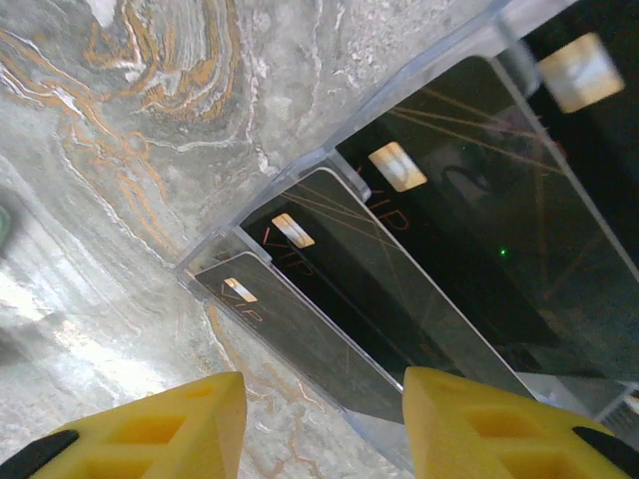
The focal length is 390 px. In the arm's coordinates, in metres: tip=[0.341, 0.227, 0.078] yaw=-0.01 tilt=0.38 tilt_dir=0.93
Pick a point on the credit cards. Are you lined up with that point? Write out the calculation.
Credit cards: pixel (329, 269)
Where the gripper would land: (302, 339)
Gap right in the image ≈ 0.004 m
Gap up in the image ≈ 0.026 m
Image right, in the arm's axes = (cos(yaw), sin(yaw)) = (cos(-0.01), sin(-0.01)) = (1.000, -0.010)
Image up, in the arm's axes = (-sin(yaw), cos(yaw)) = (0.010, 1.000)
Move = gap right · image right + gap up · image up = 0.004 · (1.000, -0.010) + 0.026 · (0.010, 1.000) = (0.004, 0.026) m
Target = tip + move = (0.341, 0.227) + (0.004, 0.026) = (0.345, 0.253) m
Distance to move = √(0.004² + 0.026²) = 0.026 m
Lined up (within 0.02 m)? 0.026 ≥ 0.02, so no
